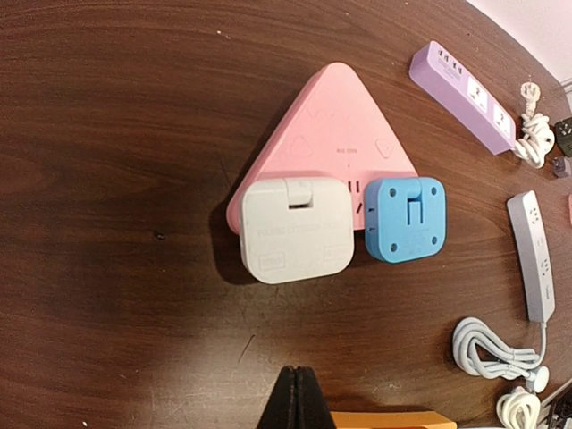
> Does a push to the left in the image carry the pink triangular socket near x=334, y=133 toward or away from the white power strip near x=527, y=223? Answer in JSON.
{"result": "away from"}
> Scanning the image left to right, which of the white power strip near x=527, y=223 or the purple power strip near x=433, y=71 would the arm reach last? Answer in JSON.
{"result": "the white power strip"}
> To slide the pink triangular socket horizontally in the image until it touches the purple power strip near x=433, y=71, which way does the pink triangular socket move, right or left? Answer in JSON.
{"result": "right"}
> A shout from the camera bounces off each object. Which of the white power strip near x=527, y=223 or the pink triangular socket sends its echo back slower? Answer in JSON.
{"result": "the white power strip"}
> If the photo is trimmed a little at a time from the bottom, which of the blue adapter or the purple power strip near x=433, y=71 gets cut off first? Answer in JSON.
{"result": "the blue adapter"}
